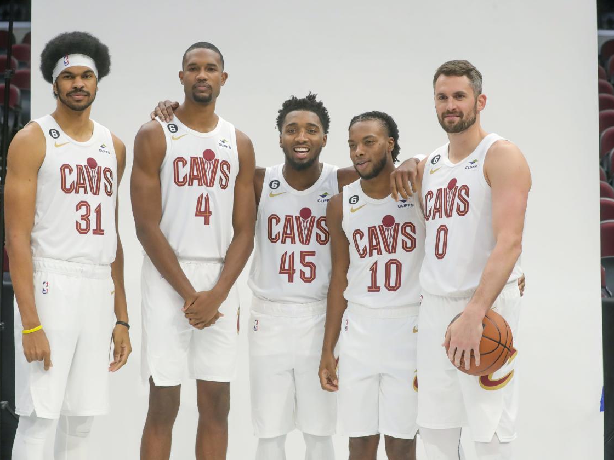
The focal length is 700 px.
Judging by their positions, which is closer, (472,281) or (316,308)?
(472,281)

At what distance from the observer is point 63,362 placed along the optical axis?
9.74 ft

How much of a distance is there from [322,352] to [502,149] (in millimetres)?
1249

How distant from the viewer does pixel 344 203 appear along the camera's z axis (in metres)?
3.33

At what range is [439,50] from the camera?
4620 mm

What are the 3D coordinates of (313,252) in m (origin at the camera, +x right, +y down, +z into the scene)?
(0.03, 0.11, 3.46)

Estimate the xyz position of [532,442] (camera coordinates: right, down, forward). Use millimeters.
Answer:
(1450, 1369, 4525)

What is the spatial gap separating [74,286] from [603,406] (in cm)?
330

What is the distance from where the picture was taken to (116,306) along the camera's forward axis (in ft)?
10.9

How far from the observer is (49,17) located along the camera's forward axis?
15.0ft

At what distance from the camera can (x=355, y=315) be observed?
3.25m

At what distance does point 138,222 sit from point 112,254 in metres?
0.20

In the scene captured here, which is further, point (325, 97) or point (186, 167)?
point (325, 97)

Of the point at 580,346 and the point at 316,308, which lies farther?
the point at 580,346

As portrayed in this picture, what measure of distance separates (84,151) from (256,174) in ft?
3.01

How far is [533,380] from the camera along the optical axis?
4533mm

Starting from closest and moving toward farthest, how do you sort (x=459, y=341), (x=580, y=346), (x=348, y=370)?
(x=459, y=341) < (x=348, y=370) < (x=580, y=346)

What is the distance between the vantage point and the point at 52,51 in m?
3.15

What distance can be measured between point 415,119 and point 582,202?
1.20 m

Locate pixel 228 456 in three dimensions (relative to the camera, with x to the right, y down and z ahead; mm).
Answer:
(-524, 1509, 4650)

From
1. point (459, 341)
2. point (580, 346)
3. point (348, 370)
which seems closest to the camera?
point (459, 341)

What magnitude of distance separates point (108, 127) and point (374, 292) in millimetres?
2362

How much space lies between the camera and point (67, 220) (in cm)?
303
